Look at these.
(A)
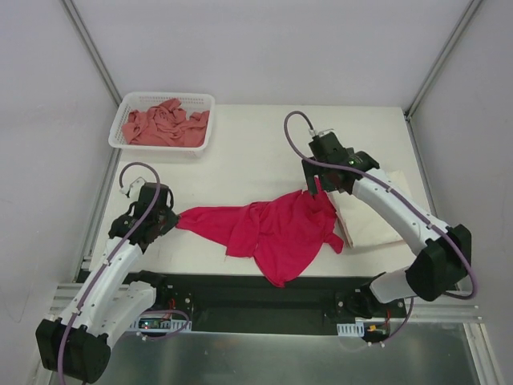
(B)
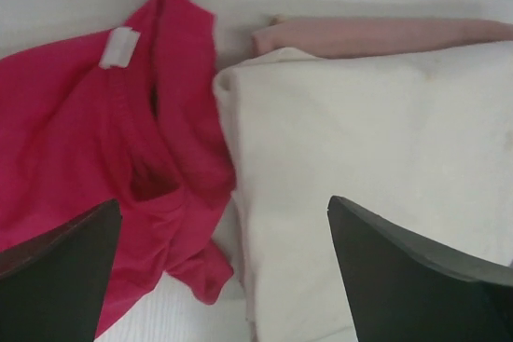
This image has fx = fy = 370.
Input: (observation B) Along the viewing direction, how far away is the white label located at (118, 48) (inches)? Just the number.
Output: 10.2
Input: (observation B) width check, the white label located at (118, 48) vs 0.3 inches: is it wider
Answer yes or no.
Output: yes
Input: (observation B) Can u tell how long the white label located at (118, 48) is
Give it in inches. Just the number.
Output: 1.2
